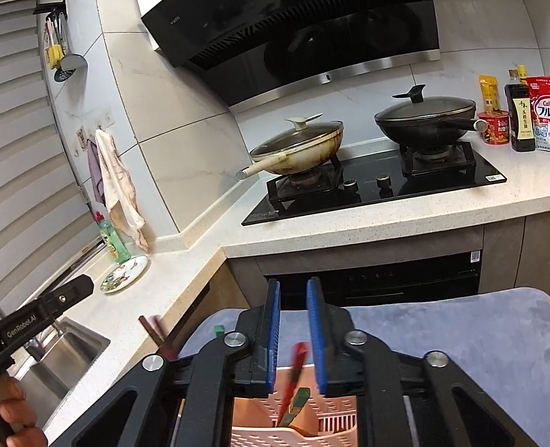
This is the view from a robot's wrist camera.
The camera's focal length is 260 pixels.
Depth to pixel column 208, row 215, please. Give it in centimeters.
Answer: About 90.4 cm.
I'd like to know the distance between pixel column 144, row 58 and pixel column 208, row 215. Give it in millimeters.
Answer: About 603 mm.
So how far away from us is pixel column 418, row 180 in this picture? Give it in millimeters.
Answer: About 635 mm.
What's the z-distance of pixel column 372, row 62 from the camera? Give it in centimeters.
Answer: About 79.0 cm.
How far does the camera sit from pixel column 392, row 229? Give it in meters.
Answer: About 0.533 m.
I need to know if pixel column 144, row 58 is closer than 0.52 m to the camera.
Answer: No.
